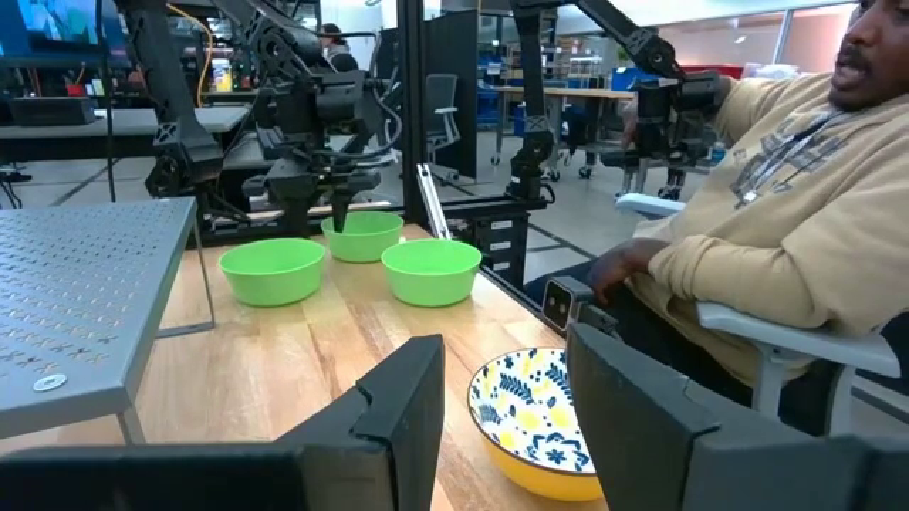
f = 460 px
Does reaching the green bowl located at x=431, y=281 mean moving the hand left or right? left
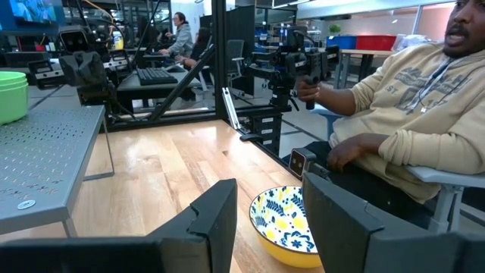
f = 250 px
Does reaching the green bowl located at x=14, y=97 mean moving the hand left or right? left
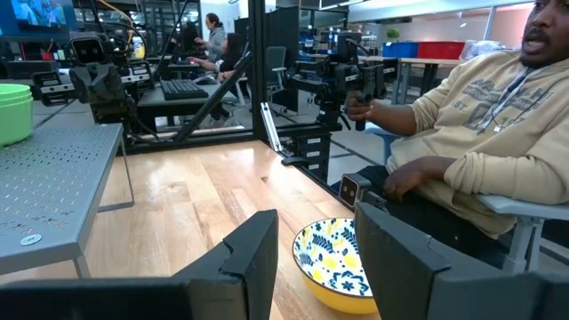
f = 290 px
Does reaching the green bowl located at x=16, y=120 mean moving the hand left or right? left
